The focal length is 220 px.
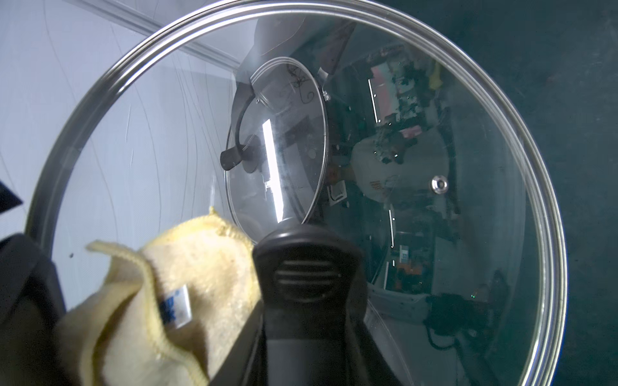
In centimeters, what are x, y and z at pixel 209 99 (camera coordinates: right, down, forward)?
(-27.8, -23.8, 62.2)

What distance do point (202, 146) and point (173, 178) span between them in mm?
111

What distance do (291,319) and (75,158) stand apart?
14.3 centimetres

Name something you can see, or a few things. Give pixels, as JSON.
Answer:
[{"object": "cloth", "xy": [160, 300]}, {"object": "smaller glass lid", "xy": [277, 143]}]

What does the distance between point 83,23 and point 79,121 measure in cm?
59.3

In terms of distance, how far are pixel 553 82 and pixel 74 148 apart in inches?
14.19

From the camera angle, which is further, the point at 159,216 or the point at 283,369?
the point at 159,216

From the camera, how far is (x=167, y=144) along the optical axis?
1.717 ft

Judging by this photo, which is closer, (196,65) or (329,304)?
(329,304)

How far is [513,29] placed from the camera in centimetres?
21.1

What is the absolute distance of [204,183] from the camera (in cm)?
55.5

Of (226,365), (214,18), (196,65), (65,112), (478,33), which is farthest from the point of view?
(196,65)

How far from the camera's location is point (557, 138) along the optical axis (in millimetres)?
188

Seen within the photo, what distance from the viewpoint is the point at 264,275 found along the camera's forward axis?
75 millimetres

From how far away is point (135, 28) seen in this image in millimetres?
535

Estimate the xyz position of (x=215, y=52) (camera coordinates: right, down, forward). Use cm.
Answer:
(-26.6, -37.3, 63.4)

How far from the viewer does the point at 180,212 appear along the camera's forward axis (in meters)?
0.503

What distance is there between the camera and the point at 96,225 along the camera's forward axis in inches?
16.07
